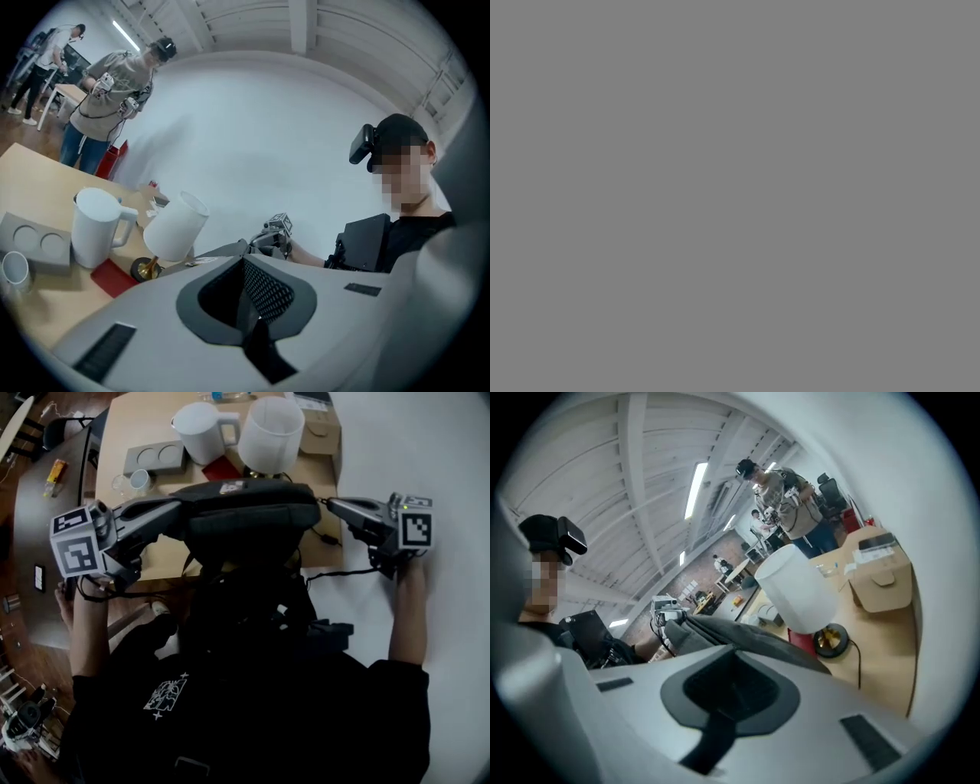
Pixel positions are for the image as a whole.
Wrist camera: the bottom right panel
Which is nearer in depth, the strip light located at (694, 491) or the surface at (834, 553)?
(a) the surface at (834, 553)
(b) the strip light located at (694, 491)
a
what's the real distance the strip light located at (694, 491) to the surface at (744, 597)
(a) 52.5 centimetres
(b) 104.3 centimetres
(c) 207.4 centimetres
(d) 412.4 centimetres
c
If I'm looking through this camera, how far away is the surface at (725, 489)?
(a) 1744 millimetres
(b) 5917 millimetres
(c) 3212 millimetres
c
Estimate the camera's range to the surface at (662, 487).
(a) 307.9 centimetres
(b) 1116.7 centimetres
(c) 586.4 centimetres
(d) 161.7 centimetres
d
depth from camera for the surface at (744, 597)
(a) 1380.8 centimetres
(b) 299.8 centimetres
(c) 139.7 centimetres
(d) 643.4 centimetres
c
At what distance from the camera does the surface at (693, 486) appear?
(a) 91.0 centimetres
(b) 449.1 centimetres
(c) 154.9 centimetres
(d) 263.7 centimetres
c
